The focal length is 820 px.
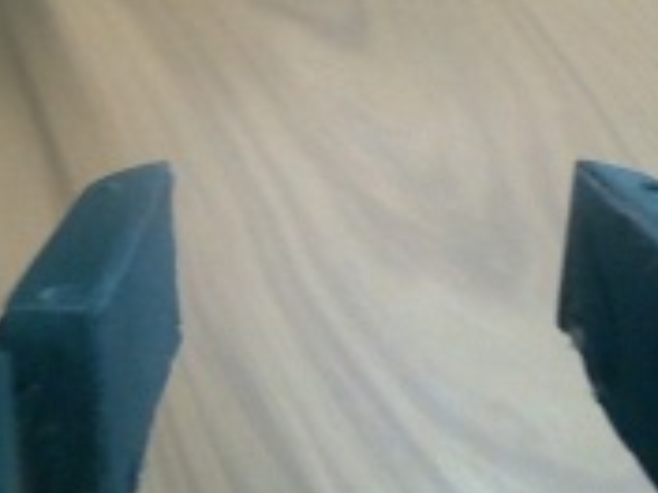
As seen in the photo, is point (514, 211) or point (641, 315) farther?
point (514, 211)

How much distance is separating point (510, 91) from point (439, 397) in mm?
104

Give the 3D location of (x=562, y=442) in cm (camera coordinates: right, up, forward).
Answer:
(5.4, -4.5, 19.6)

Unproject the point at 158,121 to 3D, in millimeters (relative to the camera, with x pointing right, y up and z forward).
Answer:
(-52, 38, 244)

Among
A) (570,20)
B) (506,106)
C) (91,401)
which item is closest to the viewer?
(91,401)

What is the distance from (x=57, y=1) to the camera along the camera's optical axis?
10.70 inches

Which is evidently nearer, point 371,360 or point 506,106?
point 371,360

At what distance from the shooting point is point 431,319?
8.36 inches

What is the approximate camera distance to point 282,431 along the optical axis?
196 millimetres

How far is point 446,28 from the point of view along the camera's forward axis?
0.878 feet

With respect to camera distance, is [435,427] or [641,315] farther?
[435,427]

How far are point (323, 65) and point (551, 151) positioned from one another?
0.248 feet

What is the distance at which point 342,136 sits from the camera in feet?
0.796

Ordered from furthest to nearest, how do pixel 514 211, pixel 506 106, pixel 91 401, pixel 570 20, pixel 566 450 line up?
pixel 570 20, pixel 506 106, pixel 514 211, pixel 566 450, pixel 91 401

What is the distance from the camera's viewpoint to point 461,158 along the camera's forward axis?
0.784ft

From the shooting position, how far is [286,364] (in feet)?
0.672

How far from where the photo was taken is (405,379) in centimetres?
20.4

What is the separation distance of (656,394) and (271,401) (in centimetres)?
12.5

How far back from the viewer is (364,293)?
0.216 metres

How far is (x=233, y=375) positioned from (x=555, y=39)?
153mm

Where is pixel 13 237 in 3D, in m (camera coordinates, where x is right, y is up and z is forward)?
(-0.088, 0.003, 0.222)

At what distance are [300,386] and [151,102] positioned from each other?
0.103 meters

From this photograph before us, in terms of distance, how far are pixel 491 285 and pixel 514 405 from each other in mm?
33
